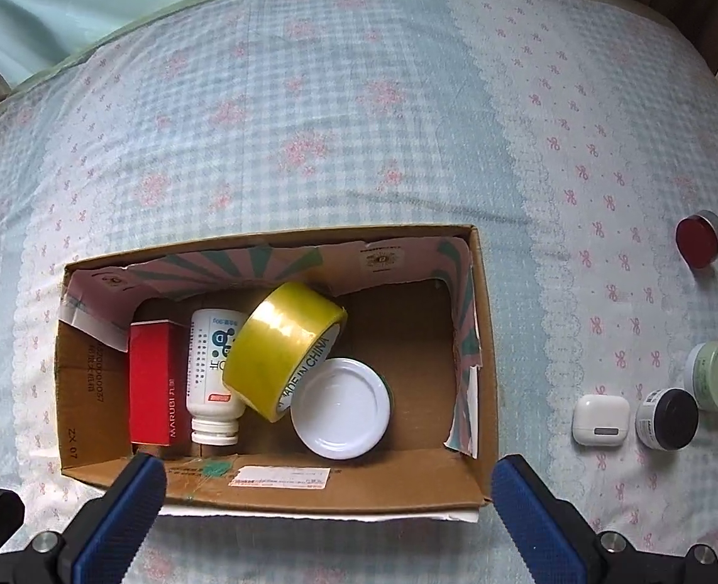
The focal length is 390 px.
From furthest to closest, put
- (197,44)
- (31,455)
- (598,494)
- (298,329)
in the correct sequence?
(197,44) → (31,455) → (598,494) → (298,329)

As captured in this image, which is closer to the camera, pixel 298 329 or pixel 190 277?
pixel 298 329

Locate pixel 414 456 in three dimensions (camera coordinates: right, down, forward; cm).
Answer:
(4.2, 11.7, 26.0)

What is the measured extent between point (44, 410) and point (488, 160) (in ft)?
1.784

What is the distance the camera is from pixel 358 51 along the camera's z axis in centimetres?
38.4

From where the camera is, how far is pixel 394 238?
235mm

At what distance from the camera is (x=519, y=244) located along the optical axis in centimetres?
31.8

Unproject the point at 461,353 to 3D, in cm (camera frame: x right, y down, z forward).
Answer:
(7.3, 4.2, 26.4)

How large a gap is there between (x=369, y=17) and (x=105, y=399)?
516 mm

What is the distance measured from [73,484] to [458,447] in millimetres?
397

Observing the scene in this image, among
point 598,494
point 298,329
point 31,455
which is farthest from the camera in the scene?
point 31,455

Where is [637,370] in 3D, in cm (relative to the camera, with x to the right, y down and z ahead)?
(25.9, 6.0, 28.2)

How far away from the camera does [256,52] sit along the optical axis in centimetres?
40.0

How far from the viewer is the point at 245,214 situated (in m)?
0.346

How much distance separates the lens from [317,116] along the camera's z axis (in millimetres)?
365

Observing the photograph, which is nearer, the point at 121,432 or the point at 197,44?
the point at 121,432

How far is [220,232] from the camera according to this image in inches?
13.56

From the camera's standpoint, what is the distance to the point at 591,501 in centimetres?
25.6

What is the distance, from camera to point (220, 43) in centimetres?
41.3

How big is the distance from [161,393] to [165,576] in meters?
0.196

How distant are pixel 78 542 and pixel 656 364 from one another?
414mm

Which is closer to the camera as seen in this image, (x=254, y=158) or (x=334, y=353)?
(x=334, y=353)

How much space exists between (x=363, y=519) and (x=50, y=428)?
14.74 inches
